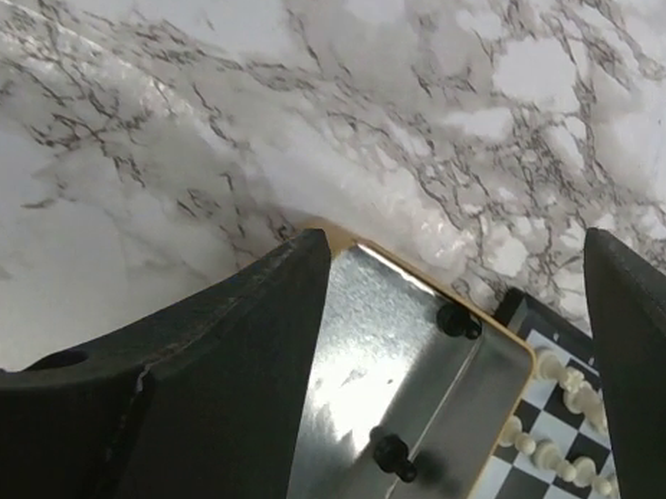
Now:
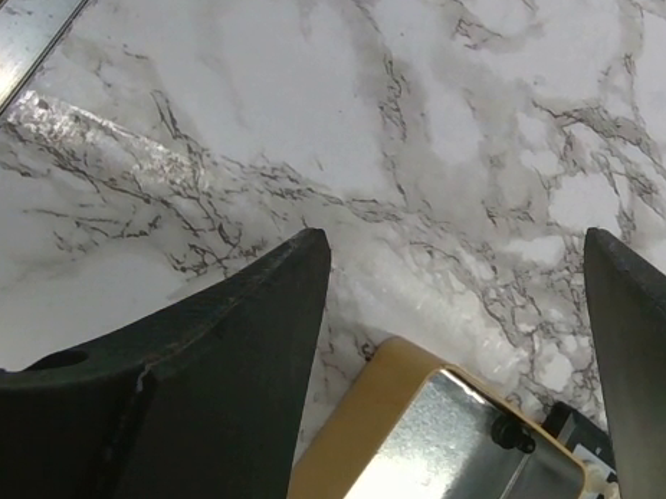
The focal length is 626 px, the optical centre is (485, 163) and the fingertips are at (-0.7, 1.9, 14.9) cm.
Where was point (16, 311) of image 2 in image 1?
out of view
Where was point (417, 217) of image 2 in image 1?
[335, 85]
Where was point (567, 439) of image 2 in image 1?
[519, 326]
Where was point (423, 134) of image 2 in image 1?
out of view
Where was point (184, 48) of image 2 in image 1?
out of view
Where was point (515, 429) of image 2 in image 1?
[462, 317]
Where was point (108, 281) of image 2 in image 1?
out of view
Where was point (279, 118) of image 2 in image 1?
out of view
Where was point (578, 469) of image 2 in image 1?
[527, 353]
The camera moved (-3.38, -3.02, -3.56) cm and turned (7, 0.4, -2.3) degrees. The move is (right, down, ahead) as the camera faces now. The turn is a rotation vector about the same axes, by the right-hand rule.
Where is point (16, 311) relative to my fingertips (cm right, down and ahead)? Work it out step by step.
Match in image 1: out of view, so can't triangulate
Estimated depth ≈ 22.6 cm
Right of the camera ≈ -17.2 cm
Down from the camera ≈ 5.4 cm
Offset = (right, down, depth) − fingertips = (-17.2, 5.4, 22.6) − (-0.7, 1.9, 14.9) = (-16.5, 3.5, 7.7) cm
Would closing now pinch that exact spot? no
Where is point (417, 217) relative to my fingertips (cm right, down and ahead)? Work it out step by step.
Match in image 1: (335, 85)
Lens distortion: small
Without the rotation = (335, 85) rotated by (-7, -0.4, 2.3) degrees = (333, 156)
Disparity in x = 333 − 417 = -84 px
Pixels from centre = 333 − 485 = -152 px
Depth = (focal length × move right − pixels from centre × move ahead) ÷ disparity = (626 × (-3.38) − (-152) × (-3.56)) ÷ (-84) = (-2115.88 − 541.12) ÷ (-84) = -2657 ÷ (-84) = 31.6 cm
Right of the camera = (x − centre x) × depth ÷ focal length = (417 − 485) × 31.6 ÷ 626 = -3.4 cm
Down from the camera = (y − centre y) × depth ÷ focal length = (217 − 163) × 31.6 ÷ 626 = 2.7 cm
Offset = (right, down, depth) − fingertips = (-3.4, 2.7, 31.6) − (-0.7, 1.9, 14.9) = (-2.7, 0.8, 16.7) cm
Would closing now pinch that exact spot? no
